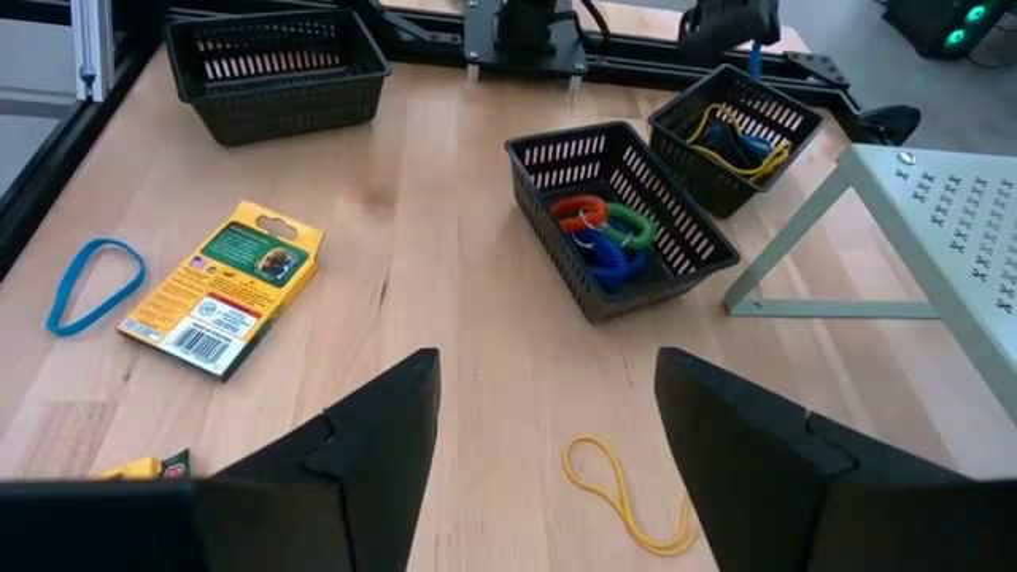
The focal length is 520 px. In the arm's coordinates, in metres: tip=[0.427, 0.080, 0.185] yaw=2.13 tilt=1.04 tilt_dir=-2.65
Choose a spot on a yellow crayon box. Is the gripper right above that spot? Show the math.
Yellow crayon box: at (207, 316)
Going straight down, the gripper lands at: (478, 557)
Offset right in the image ~ -0.171 m
Offset up in the image ~ 0.121 m
Image right, in the arm's axes = (cos(yaw), sin(yaw)) = (cos(2.13), sin(2.13)) = (-0.531, 0.848)
Image up, in the arm's axes = (-sin(yaw), cos(yaw)) = (-0.848, -0.531)
Move = offset right * image right + offset up * image up = -0.171 * (-0.531, 0.848) + 0.121 * (-0.848, -0.531) = (-0.012, -0.209) m
Goal = tip + move = (0.427, 0.080) + (-0.012, -0.209) = (0.415, -0.129) m
Distance to move = sqrt((-0.012)**2 + (-0.209)**2) = 0.209 m
Lined up (within 0.02 m)? 0.209 >= 0.02, so no
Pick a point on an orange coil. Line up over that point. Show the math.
Orange coil: at (588, 205)
Going straight down, the gripper lands at: (478, 557)
Offset right in the image ~ 0.071 m
Offset up in the image ~ 0.236 m
Image right, in the arm's axes = (cos(yaw), sin(yaw)) = (cos(2.13), sin(2.13)) = (-0.531, 0.848)
Image up, in the arm's axes = (-sin(yaw), cos(yaw)) = (-0.848, -0.531)
Move = offset right * image right + offset up * image up = 0.071 * (-0.531, 0.848) + 0.236 * (-0.848, -0.531) = (-0.238, -0.065) m
Goal = tip + move = (0.427, 0.080) + (-0.238, -0.065) = (0.189, 0.015) m
Distance to move = sqrt((-0.238)**2 + (-0.065)**2) = 0.247 m
Lined up before the move (within 0.02 m)? 0.247 >= 0.02, so no
